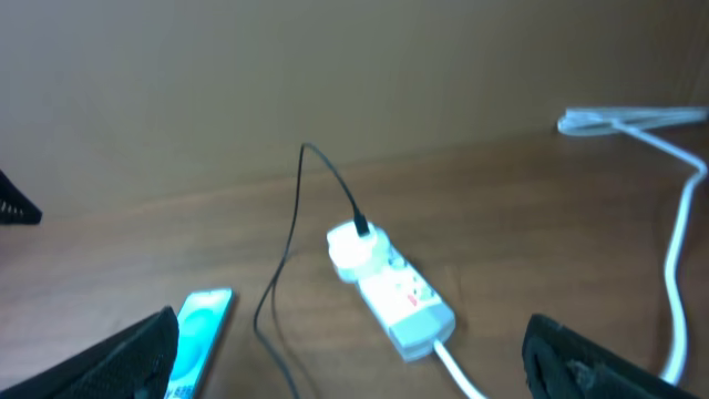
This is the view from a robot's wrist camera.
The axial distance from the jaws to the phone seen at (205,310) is 27.3 cm.
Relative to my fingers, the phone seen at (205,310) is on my left.
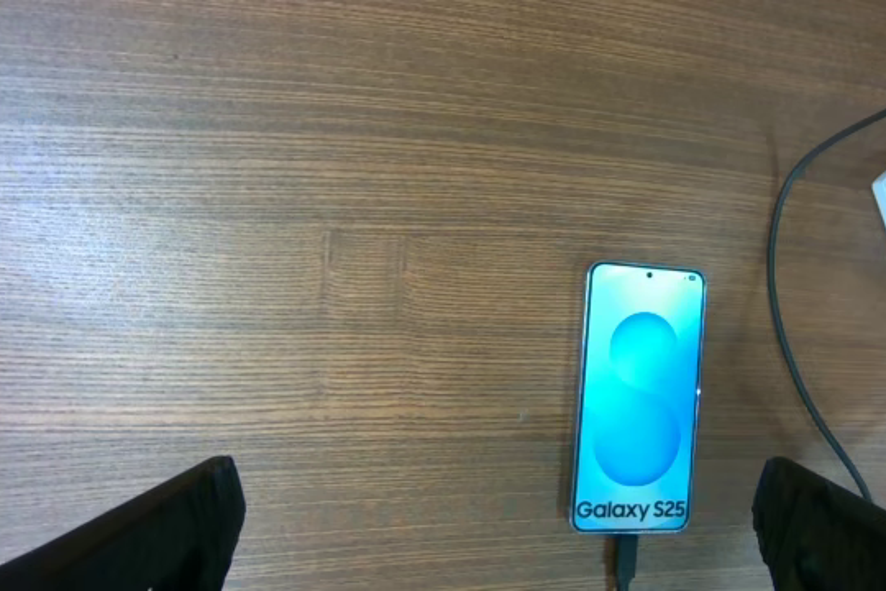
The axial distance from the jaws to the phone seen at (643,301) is 19.0 cm.
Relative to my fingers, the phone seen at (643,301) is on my right.
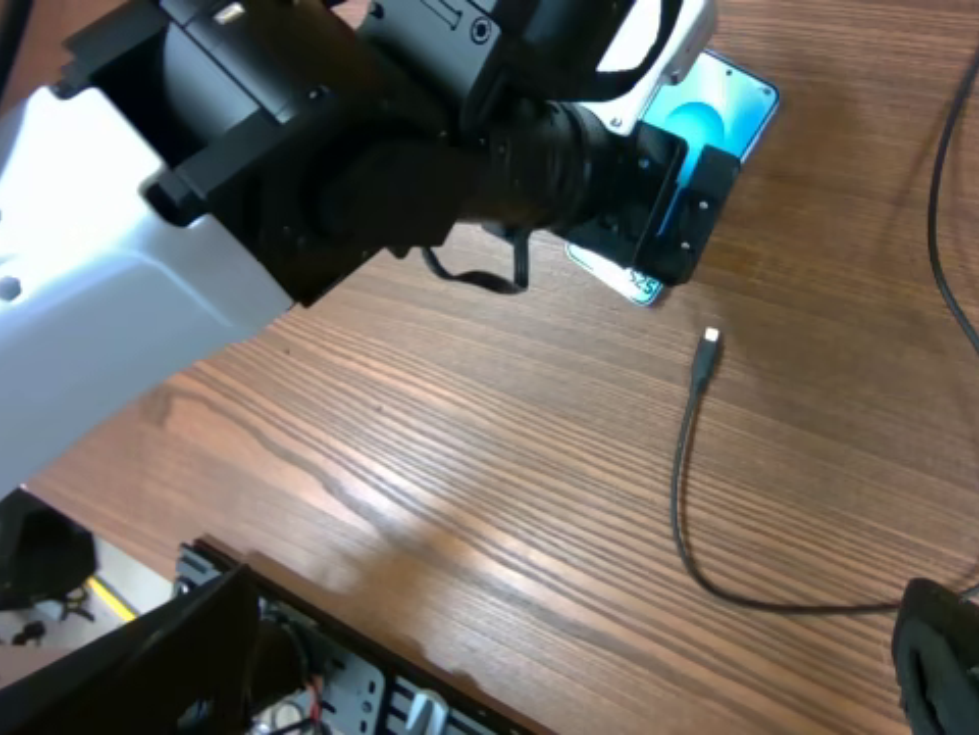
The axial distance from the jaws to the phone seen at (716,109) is 34.2 cm.
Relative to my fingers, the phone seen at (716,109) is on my right.
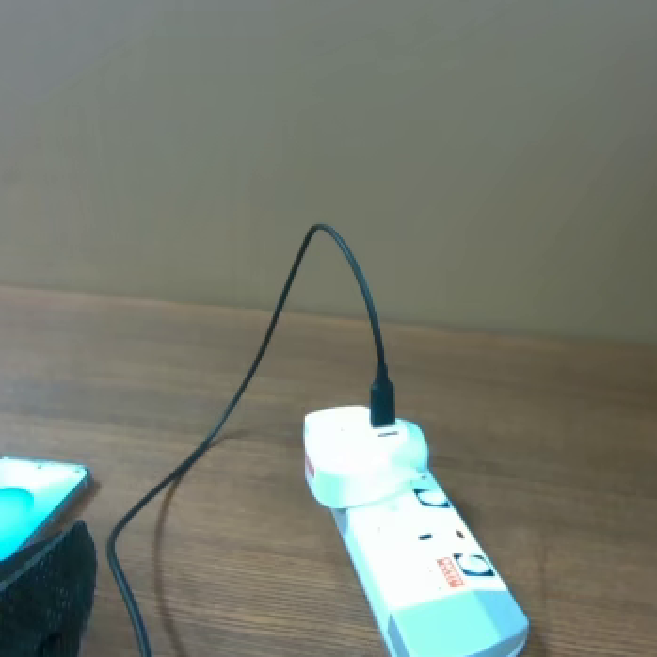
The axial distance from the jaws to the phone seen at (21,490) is 22.0 cm.
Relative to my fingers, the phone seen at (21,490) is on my left.
